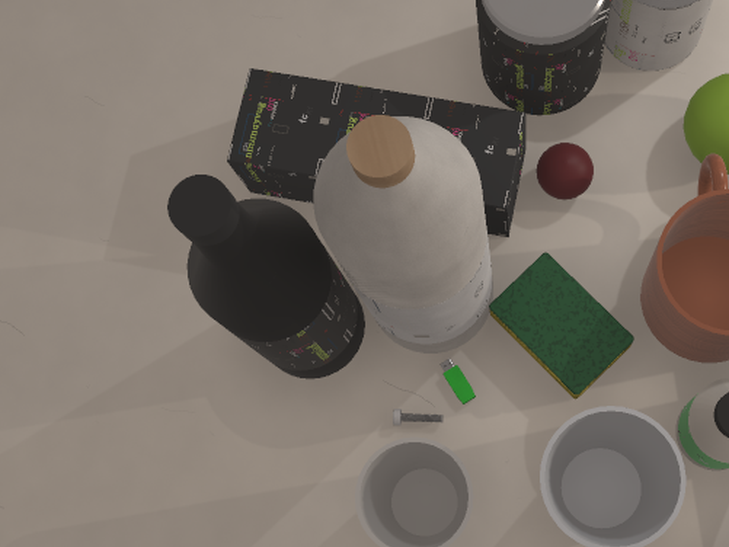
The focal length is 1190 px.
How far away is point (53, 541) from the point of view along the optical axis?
83.8 cm

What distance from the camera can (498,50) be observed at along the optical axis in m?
0.775

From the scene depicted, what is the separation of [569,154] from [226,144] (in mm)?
254

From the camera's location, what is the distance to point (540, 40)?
74.0 centimetres

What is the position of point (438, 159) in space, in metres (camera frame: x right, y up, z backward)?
(0.036, 0.056, -0.584)

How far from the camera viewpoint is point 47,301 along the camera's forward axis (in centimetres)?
87.9

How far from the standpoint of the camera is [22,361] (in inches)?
34.30

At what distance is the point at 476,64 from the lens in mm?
878

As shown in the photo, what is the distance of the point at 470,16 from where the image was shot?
88.7cm

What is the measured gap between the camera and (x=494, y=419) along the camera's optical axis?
81.7cm

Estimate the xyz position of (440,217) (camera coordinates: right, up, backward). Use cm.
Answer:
(3.7, 2.8, -58.7)
